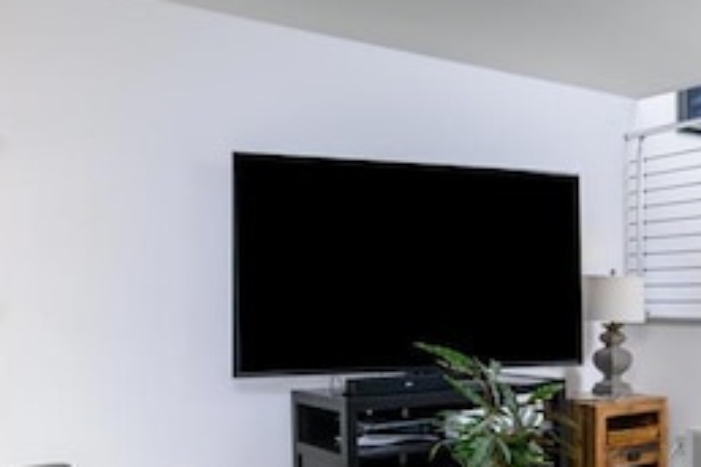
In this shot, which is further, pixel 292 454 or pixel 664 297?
pixel 664 297

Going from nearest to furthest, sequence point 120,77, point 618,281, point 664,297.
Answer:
1. point 120,77
2. point 618,281
3. point 664,297

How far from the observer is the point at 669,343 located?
4426 mm

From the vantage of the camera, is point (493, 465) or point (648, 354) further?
point (648, 354)

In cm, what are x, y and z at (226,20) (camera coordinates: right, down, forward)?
(-50, -92, 368)

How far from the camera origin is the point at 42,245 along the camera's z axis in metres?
3.28

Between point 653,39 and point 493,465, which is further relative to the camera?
point 653,39

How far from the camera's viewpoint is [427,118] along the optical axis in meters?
4.11

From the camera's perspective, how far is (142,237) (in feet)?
11.3

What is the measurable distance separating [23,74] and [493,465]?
2343 mm

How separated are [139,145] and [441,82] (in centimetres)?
155

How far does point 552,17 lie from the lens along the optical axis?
3.50 m

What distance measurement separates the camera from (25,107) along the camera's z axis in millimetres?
3293

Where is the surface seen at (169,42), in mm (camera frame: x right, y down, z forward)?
(-722, -791, 3566)

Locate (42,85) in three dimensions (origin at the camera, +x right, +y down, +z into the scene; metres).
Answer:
(-1.15, -0.55, 3.33)

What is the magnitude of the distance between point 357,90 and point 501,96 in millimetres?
892

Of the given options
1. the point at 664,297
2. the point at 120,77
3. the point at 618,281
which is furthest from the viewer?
the point at 664,297

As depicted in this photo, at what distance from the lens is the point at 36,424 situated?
3199 millimetres

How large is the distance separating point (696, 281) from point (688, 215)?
44 cm

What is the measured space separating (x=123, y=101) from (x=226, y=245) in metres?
0.71

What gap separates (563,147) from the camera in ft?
14.9

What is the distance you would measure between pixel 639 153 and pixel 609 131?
0.24m

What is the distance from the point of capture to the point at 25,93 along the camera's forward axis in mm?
3298
